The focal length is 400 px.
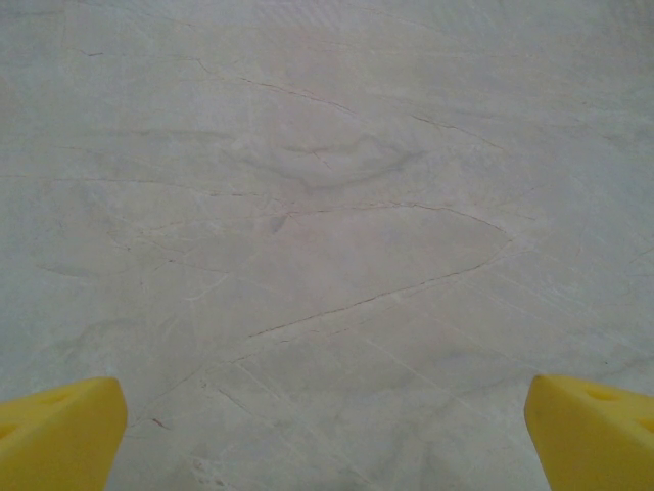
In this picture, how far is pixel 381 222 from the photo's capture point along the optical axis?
0.583 ft

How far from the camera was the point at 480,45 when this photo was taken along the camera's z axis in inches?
10.29

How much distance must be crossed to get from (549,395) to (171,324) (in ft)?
0.40

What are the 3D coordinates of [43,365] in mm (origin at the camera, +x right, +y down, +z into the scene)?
(-97, 41, 138)

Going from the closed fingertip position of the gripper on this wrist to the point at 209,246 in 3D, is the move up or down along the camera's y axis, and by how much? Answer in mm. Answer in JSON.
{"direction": "up", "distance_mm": 36}

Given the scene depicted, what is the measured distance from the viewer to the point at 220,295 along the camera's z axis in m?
0.15

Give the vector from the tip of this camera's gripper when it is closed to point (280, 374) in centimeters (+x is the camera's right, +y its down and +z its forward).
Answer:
(-1.5, 0.9, 4.6)

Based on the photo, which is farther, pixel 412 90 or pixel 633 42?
pixel 633 42

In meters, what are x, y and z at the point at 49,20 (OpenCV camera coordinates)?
(-0.183, -0.152, 0.268)

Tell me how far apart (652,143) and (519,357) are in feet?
0.51

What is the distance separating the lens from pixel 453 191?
0.19 meters

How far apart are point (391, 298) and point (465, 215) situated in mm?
56

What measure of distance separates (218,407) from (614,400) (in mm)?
109

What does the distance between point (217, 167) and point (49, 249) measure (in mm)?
79

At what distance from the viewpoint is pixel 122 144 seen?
20.1 centimetres

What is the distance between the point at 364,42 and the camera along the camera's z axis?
262mm

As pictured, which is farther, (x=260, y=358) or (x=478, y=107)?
(x=478, y=107)

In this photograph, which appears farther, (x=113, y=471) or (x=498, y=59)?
(x=498, y=59)

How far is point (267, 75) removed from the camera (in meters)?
0.24

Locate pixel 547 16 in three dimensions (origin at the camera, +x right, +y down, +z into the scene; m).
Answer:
(0.162, -0.165, 0.284)

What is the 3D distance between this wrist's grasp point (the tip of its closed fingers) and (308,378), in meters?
0.05

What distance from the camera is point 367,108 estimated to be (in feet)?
0.73

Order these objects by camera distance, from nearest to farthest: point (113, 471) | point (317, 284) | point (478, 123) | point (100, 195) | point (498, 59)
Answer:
1. point (113, 471)
2. point (317, 284)
3. point (100, 195)
4. point (478, 123)
5. point (498, 59)

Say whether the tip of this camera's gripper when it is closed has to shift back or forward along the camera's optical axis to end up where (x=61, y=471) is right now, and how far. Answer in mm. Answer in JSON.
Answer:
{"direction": "back", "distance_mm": 20}

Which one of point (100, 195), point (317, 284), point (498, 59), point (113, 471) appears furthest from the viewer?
point (498, 59)

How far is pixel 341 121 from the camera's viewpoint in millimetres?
216

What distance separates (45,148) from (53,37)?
0.362ft
